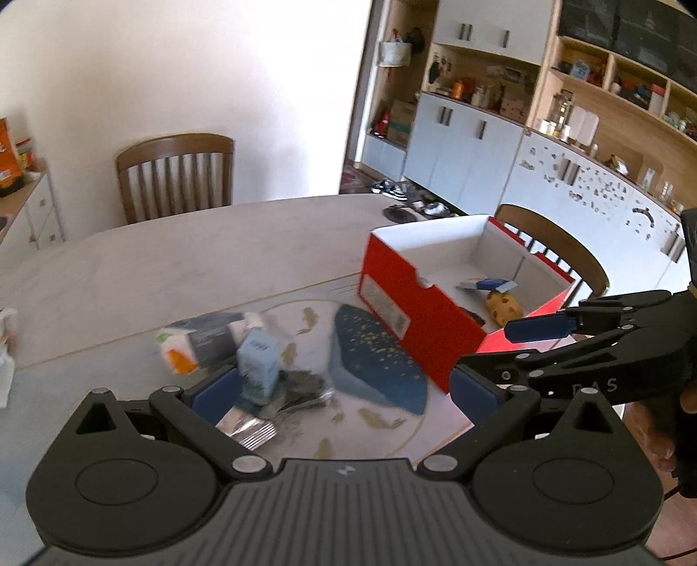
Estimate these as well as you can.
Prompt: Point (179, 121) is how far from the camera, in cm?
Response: Roughly 96.4cm

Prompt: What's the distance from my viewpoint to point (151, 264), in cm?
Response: Roughly 46.3cm

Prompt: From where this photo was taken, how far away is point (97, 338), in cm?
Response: Roughly 33.2cm

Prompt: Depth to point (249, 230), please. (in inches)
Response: Roughly 23.0in

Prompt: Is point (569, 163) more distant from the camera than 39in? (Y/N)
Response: Y

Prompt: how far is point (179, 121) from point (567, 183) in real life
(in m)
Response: Roughly 2.059m

